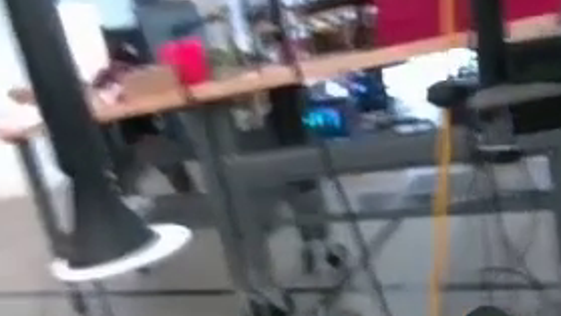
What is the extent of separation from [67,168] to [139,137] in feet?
6.28

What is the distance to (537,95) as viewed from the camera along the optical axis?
2.666 feet

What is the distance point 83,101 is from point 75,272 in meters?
0.45

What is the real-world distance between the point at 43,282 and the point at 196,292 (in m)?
1.09

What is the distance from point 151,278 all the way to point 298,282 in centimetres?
94.3

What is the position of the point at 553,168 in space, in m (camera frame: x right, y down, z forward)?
(0.830, 0.035, 2.013)

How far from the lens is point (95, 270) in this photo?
5.454ft

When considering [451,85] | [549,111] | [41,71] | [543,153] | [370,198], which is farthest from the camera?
[370,198]

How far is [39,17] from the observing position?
1.69 metres

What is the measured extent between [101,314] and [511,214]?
77.17 inches

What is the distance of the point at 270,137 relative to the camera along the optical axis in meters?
2.91

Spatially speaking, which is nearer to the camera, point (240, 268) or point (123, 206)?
point (123, 206)

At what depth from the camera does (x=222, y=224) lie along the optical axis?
2.61 metres

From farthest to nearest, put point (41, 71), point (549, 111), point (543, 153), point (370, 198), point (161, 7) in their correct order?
point (161, 7)
point (370, 198)
point (543, 153)
point (41, 71)
point (549, 111)

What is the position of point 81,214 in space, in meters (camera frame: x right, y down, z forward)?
(-0.540, 0.153, 1.741)

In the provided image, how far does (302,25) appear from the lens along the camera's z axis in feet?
7.86

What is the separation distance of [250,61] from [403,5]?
960 millimetres

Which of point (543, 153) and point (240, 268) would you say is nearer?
point (543, 153)

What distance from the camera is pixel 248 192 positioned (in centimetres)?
259.6

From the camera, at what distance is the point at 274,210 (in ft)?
8.82

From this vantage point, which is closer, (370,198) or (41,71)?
(41,71)

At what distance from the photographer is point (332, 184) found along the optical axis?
9.126 ft

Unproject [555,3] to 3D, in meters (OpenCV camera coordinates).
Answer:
(0.719, -0.399, 1.782)
